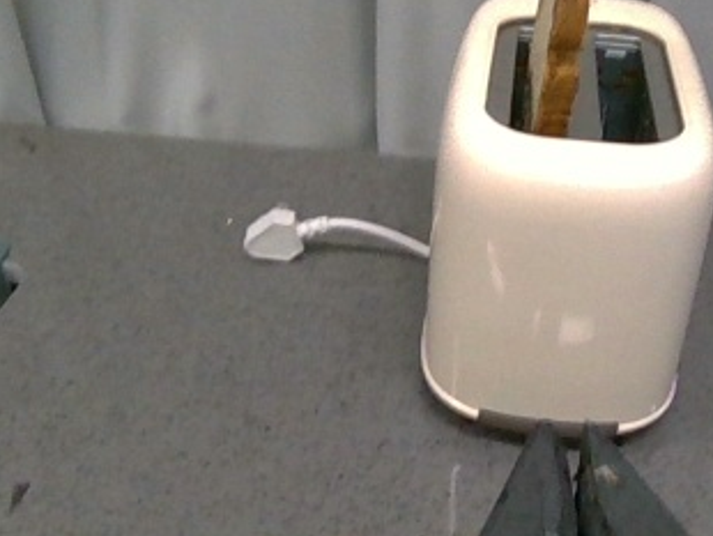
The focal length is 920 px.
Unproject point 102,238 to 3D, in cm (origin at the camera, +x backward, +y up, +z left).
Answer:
(-64.8, 2.0, 17.1)

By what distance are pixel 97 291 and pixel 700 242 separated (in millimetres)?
372

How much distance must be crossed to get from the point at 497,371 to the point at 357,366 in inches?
4.14

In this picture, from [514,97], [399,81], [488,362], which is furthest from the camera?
[399,81]

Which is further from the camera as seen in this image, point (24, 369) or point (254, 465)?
point (24, 369)

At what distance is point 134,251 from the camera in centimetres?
63.4

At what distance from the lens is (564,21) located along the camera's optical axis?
37.9 centimetres

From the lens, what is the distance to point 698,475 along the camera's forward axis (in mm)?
449

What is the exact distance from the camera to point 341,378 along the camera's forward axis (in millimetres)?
519

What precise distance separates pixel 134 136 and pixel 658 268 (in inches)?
19.63

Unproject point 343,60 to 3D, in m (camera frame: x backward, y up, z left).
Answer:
(-0.715, 0.158, 0.008)

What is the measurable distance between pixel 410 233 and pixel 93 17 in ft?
1.017

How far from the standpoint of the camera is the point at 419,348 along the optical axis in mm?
536

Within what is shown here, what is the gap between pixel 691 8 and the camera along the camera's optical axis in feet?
2.027

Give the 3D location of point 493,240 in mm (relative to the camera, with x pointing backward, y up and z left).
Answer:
(-408, 12, -61)

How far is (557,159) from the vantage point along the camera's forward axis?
386mm

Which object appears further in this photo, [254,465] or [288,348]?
[288,348]

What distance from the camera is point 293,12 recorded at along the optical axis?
2.290 feet

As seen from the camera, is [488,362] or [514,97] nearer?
[488,362]

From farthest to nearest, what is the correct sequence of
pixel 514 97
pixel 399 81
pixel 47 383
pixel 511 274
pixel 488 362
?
pixel 399 81
pixel 47 383
pixel 514 97
pixel 488 362
pixel 511 274

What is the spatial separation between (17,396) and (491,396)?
258 mm

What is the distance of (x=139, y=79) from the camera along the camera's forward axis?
0.762m

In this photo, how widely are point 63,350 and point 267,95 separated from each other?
284mm
